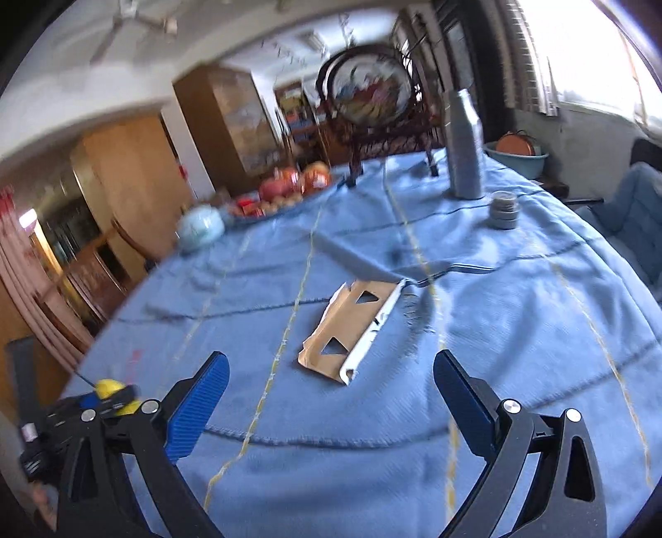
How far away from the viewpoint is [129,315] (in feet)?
1.342

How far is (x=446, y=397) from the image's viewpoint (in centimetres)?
9.0

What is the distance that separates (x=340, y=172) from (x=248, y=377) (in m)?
0.606

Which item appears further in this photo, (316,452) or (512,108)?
(512,108)

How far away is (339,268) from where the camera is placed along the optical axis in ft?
1.052

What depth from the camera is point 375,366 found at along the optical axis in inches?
7.49

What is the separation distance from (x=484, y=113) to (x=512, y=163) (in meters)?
0.537

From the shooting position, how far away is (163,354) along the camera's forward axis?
281 millimetres

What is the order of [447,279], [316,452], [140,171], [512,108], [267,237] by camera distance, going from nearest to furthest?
[316,452] → [447,279] → [267,237] → [512,108] → [140,171]

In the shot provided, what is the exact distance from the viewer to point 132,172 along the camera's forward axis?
1.571m

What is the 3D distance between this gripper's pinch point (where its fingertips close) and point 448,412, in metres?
0.091

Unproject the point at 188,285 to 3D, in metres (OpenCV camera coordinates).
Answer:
(-0.271, 0.007, 0.426)

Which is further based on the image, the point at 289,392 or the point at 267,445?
the point at 289,392

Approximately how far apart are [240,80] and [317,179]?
3.002 meters

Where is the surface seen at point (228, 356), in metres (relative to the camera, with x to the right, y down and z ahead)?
(-0.112, 0.079, 0.249)

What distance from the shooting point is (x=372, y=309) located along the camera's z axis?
236 mm

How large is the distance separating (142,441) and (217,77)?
297.4cm

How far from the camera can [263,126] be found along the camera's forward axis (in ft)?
9.269

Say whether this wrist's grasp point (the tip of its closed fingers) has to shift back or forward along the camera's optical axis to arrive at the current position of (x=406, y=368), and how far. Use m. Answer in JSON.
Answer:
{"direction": "forward", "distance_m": 0.048}

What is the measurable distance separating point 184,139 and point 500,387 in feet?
9.684

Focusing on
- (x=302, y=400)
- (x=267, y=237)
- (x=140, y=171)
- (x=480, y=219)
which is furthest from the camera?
(x=140, y=171)

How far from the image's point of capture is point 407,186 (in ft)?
1.637

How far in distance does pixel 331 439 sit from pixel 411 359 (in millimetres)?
83

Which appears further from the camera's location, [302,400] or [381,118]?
[381,118]

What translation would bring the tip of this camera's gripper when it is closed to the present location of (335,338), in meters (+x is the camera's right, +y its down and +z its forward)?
(0.001, 0.013, 0.093)

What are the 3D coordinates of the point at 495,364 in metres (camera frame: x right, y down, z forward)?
(0.119, 0.061, 0.152)

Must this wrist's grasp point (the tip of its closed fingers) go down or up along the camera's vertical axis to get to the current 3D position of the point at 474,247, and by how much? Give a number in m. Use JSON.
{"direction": "up", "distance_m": 0.078}
